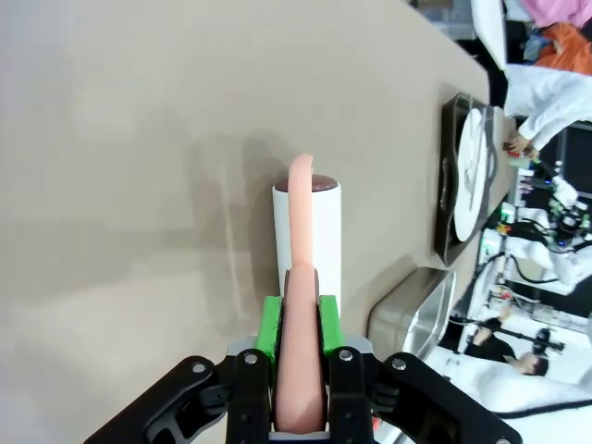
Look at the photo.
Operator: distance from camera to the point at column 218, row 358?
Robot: Roughly 0.217 m from the viewpoint.
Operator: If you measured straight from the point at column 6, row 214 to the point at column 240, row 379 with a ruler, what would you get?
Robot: About 0.120 m, straight-line.
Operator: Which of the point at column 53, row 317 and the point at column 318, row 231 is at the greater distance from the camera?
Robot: The point at column 318, row 231 is farther.
